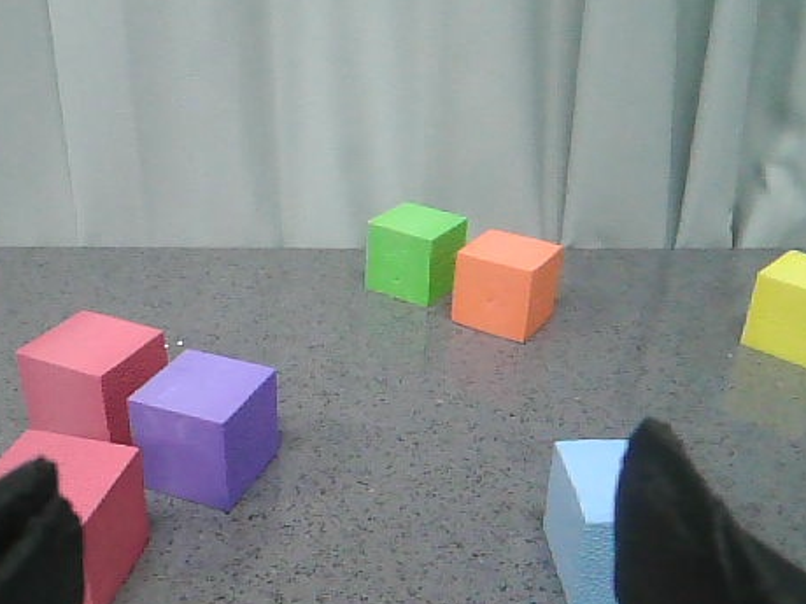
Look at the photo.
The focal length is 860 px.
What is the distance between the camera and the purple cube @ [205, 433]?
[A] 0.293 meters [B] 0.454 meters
B
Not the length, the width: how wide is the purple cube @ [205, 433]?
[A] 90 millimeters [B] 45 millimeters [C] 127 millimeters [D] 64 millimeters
A
